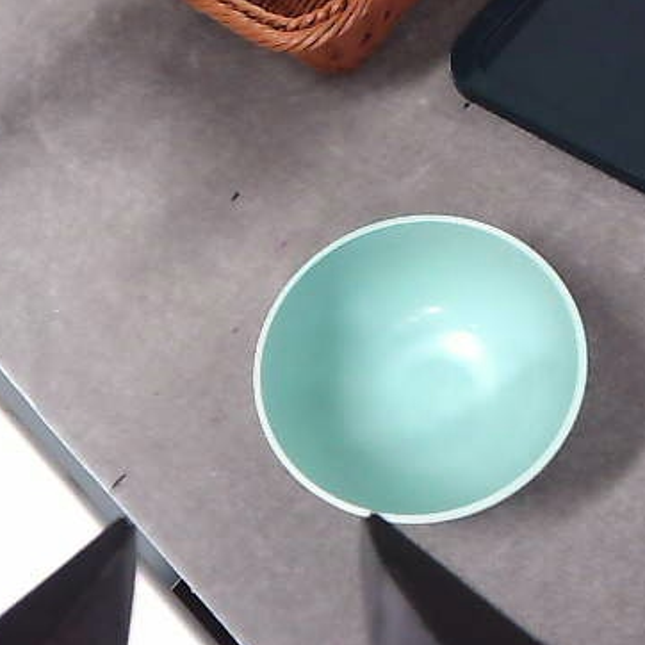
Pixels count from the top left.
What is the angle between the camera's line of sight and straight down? 29°
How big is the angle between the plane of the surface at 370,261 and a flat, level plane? 76°
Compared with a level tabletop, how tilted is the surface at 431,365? 6°
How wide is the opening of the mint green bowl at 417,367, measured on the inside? 11.2 cm
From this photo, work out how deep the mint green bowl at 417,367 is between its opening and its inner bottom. 6.4 cm
